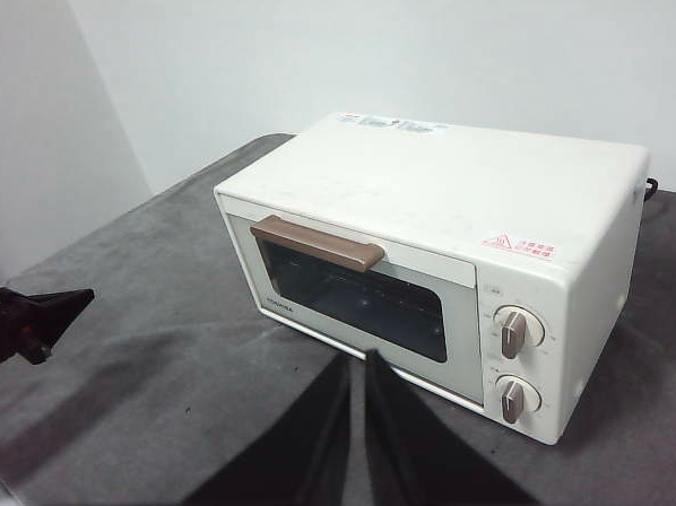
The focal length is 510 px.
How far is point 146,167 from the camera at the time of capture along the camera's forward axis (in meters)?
1.53

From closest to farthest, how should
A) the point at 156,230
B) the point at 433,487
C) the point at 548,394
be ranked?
the point at 433,487
the point at 548,394
the point at 156,230

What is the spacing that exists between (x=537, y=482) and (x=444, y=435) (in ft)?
1.35

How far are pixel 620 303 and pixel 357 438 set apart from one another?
28.9 centimetres

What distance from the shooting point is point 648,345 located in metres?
0.52

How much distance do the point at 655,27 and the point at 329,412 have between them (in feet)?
2.42

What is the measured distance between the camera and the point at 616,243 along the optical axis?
0.41 meters

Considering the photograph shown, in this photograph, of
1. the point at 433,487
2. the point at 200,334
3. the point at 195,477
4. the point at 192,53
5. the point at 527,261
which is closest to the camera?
the point at 433,487

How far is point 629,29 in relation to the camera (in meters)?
0.64

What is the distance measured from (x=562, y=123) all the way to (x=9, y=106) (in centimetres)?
123.1

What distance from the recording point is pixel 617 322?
1.799 feet

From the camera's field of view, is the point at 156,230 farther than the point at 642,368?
Yes

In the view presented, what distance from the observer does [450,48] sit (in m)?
0.80

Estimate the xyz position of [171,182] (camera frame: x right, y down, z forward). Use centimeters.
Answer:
(-48.7, -20.7, 151.0)

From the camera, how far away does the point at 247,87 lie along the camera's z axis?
1112mm

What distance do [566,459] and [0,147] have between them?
53.98 inches

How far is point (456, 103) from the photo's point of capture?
2.778 ft

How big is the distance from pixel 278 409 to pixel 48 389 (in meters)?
0.30

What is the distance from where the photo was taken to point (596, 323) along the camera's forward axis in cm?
41.9

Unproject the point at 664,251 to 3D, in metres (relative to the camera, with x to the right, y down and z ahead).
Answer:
(0.406, -0.002, 0.625)

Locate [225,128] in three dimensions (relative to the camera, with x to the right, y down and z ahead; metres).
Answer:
(-0.269, -0.300, 1.230)

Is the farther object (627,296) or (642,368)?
(627,296)
